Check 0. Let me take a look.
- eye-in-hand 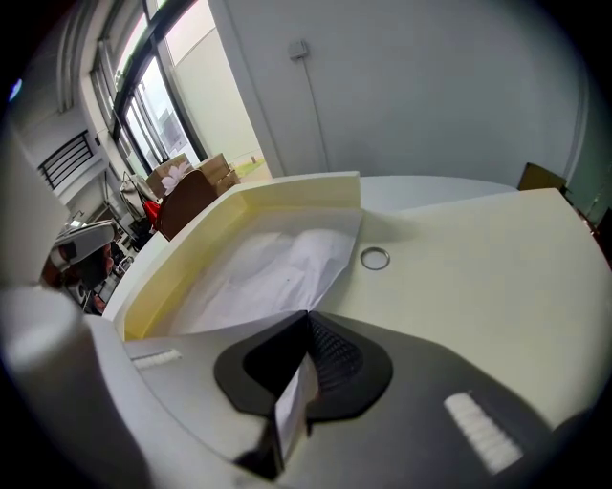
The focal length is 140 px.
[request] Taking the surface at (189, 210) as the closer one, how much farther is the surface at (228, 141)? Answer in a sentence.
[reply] From the viewpoint, the surface at (228, 141) is farther than the surface at (189, 210) by approximately 838 millimeters.
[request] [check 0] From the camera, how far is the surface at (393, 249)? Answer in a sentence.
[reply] Relative to the camera, the surface at (393, 249) sits at a depth of 136 millimeters.
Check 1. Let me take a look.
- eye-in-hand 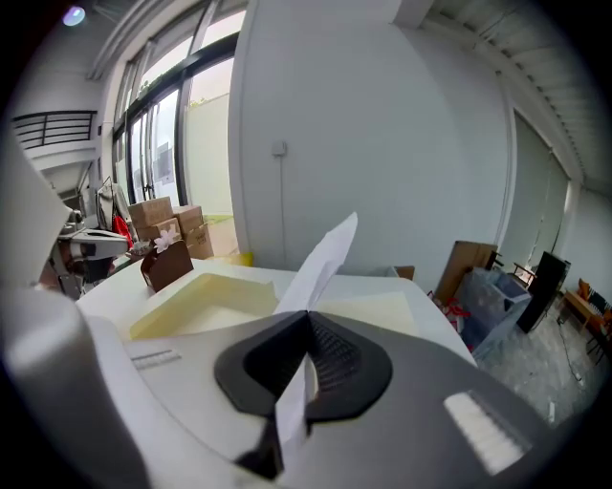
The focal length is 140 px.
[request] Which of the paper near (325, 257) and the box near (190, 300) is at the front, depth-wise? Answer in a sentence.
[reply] For the paper near (325, 257) versus the box near (190, 300), closer to the camera is the paper.
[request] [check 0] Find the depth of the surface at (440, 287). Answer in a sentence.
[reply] By my estimate, the surface at (440, 287) is 92 millimeters from the camera.
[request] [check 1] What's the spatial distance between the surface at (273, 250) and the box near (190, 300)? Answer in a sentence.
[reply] The surface at (273, 250) and the box near (190, 300) sit about 792 millimeters from each other.
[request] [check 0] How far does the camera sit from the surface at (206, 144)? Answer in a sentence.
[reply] The estimated depth of the surface at (206, 144) from the camera is 1165 millimeters.
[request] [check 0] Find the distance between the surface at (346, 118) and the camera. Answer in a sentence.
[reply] From the lens, the surface at (346, 118) is about 568 millimeters away.
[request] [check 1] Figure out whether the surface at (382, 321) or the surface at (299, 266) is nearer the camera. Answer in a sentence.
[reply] Comparing the surface at (299, 266) and the surface at (382, 321), the smaller distance from the camera belongs to the surface at (382, 321).
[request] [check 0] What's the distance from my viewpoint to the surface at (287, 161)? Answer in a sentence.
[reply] The distance from the camera to the surface at (287, 161) is 826 millimeters.
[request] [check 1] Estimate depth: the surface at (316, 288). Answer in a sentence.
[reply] The distance from the camera to the surface at (316, 288) is 133 millimeters.
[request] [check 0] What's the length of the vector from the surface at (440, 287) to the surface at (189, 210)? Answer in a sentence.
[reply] A string stretched from the surface at (440, 287) to the surface at (189, 210) would measure 426 millimeters.
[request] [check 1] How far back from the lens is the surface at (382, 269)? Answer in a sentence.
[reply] Relative to the camera, the surface at (382, 269) sits at a depth of 1000 millimeters.
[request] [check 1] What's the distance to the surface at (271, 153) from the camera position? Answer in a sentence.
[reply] The estimated depth of the surface at (271, 153) from the camera is 816 millimeters.
